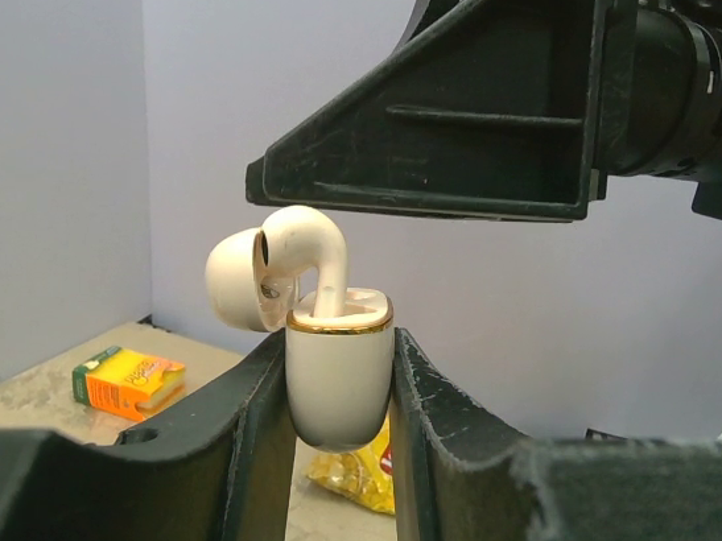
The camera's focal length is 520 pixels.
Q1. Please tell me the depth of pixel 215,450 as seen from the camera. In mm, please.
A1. 67

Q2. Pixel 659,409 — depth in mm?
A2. 650

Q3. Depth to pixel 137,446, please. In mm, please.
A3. 68

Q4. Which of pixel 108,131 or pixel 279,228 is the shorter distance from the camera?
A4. pixel 279,228

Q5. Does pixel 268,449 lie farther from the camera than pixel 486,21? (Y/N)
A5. N.

